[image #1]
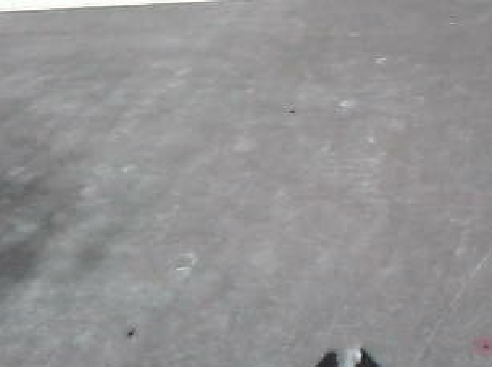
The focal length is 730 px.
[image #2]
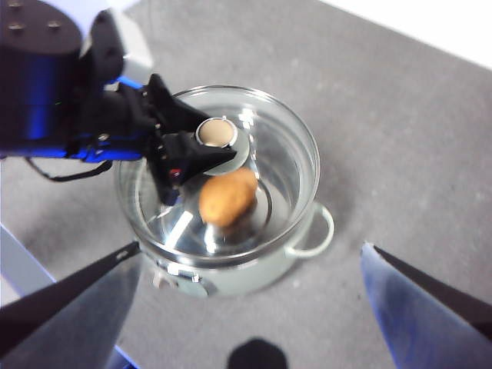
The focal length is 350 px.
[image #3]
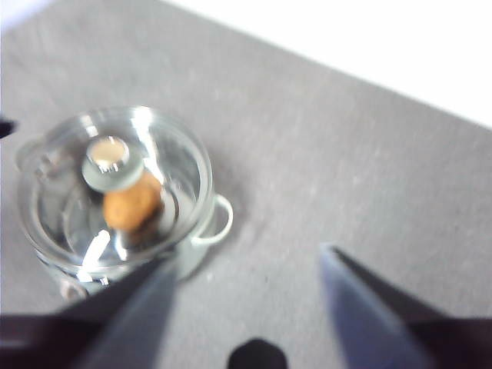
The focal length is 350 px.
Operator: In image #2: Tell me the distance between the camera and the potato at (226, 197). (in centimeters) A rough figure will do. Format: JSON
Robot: {"answer_cm": 45}
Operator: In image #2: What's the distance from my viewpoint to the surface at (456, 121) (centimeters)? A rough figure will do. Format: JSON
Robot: {"answer_cm": 61}
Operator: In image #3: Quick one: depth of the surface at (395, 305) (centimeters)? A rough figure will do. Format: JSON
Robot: {"answer_cm": 9}
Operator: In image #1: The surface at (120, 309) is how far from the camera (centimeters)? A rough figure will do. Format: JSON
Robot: {"answer_cm": 35}
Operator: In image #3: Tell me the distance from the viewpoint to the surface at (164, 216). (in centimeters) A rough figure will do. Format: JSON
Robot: {"answer_cm": 53}
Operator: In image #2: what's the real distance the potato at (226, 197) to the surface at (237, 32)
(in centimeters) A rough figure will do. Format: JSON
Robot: {"answer_cm": 47}
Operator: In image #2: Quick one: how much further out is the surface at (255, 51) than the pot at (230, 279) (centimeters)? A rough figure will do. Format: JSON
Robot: {"answer_cm": 33}
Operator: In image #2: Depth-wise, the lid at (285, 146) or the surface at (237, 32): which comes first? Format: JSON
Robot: {"answer": "lid at (285, 146)"}
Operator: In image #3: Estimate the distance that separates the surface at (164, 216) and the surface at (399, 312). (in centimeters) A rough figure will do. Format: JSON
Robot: {"answer_cm": 48}
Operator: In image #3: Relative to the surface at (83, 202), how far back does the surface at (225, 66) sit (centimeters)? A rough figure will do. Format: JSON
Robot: {"answer_cm": 26}
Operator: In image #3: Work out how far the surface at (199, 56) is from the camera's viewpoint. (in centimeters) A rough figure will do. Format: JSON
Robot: {"answer_cm": 79}
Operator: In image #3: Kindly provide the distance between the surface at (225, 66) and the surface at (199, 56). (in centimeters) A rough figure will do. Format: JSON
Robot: {"answer_cm": 7}
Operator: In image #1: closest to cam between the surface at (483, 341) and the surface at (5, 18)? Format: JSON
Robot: {"answer": "surface at (483, 341)"}
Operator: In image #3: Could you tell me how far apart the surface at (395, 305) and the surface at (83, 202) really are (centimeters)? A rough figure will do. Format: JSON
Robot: {"answer_cm": 52}
